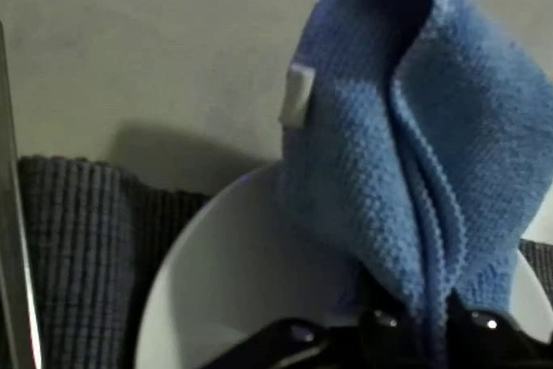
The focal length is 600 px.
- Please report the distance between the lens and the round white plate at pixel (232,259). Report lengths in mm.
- The camera is 172 millimeters from the round white plate at pixel (232,259).
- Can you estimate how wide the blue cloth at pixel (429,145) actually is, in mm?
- My estimate is 79 millimeters.
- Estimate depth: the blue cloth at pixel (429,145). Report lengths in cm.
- The depth is 15 centimeters.
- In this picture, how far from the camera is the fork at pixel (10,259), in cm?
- 15 centimeters, roughly.
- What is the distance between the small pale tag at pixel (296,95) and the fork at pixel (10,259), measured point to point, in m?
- It comes to 0.08 meters.
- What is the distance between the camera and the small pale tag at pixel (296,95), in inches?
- Roughly 6 inches.
